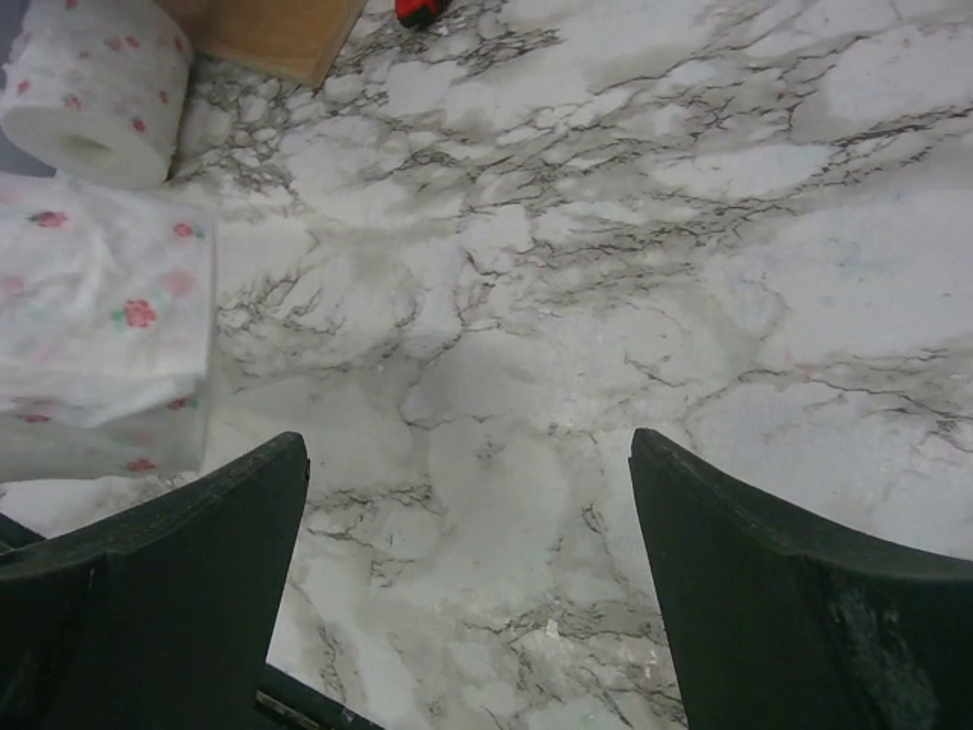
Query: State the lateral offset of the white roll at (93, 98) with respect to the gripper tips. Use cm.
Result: Best guess: 27.4 cm left.
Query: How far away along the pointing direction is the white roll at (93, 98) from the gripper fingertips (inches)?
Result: 13.3 in in the pointing direction.
